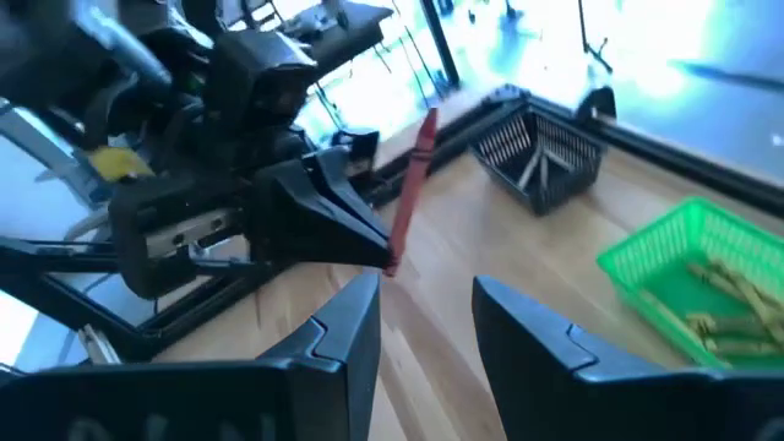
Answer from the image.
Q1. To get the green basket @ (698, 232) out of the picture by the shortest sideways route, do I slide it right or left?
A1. Right.

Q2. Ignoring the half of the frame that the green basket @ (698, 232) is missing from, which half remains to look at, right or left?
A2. Right.

